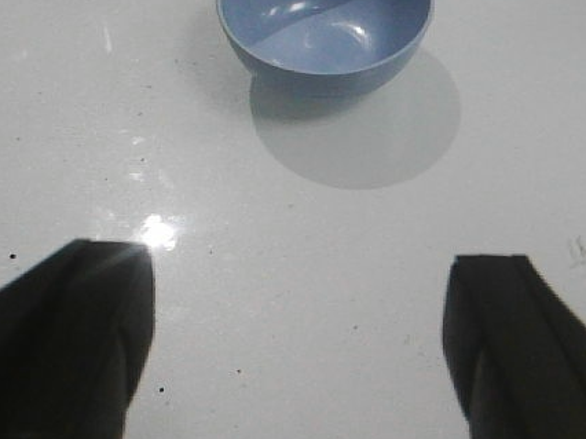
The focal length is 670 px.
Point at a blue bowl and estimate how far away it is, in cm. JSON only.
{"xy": [325, 7], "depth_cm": 48.1}
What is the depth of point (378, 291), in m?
0.36
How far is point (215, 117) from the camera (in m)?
0.43
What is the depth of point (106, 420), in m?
0.09
